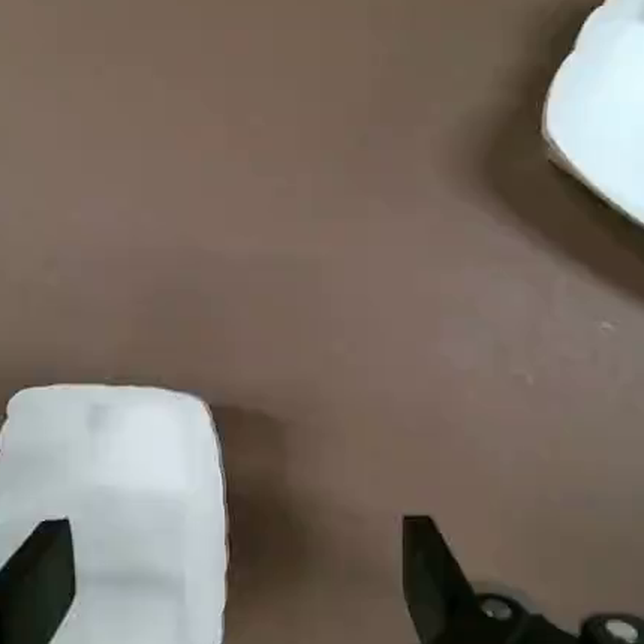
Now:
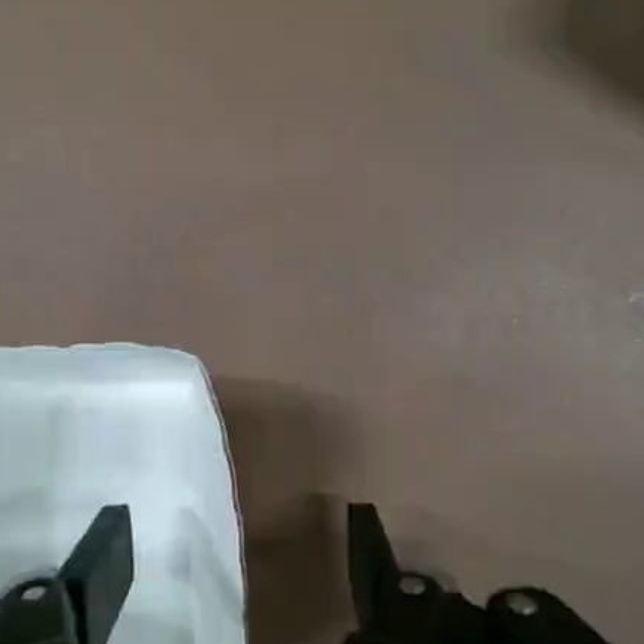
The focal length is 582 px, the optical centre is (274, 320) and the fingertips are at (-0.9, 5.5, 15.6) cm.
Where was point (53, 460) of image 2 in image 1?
[101, 460]
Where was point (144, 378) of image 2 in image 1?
[168, 412]
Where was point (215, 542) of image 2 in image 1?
[207, 529]
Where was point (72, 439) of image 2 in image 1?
[115, 447]
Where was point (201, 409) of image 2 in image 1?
[206, 433]
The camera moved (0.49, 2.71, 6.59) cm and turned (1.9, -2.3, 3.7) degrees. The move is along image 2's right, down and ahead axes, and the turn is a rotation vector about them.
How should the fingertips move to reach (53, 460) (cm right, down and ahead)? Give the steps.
Same point in image 1: (101, 460)
Lens distortion: small
Without the rotation = (101, 460) rotated by (-1.9, 2.3, -3.7) degrees = (135, 489)
Shift in x = 135 − 53 = 82 px
Pixels from centre = 135 − 274 = -139 px
Depth = (focal length × move right − pixels from centre × move ahead) ÷ shift = (582 × 0.49 − (-139) × 6.59) ÷ 82 = (285.18 − (-916.01)) ÷ 82 = 1201.19 ÷ 82 = 14.6 cm
Right of the camera = (x − centre x) × depth ÷ focal length = (53 − 274) × 14.6 ÷ 582 = -5.5 cm
Down from the camera = (y − centre y) × depth ÷ focal length = (460 − 320) × 14.6 ÷ 582 = 3.5 cm
Offset = (right, down, depth) − fingertips = (-5.5, 3.5, 14.6) − (-0.9, 5.5, 15.6) = (-4.6, -2.0, -1.0) cm
If I closed now, would that point be between the fingertips? no
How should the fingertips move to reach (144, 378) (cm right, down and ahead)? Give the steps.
Same point in image 1: (168, 412)
Lens distortion: small
Without the rotation = (168, 412) rotated by (-1.9, 2.3, -3.7) degrees = (198, 437)
Shift in y = 437 − 378 = 59 px
Pixels from centre = 437 − 320 = 117 px
Depth = (focal length × move down − pixels from centre × move ahead) ÷ shift = (582 × 2.71 − 117 × 6.59) ÷ 59 = (1577.22 − 771.03) ÷ 59 = 806.19 ÷ 59 = 13.7 cm
Right of the camera = (x − centre x) × depth ÷ focal length = (144 − 274) × 13.7 ÷ 582 = -3.1 cm
Down from the camera = (y − centre y) × depth ÷ focal length = (378 − 320) × 13.7 ÷ 582 = 1.4 cm
Offset = (right, down, depth) − fingertips = (-3.1, 1.4, 13.7) − (-0.9, 5.5, 15.6) = (-2.2, -4.1, -1.9) cm
If I closed now, would that point be between the fingertips? no
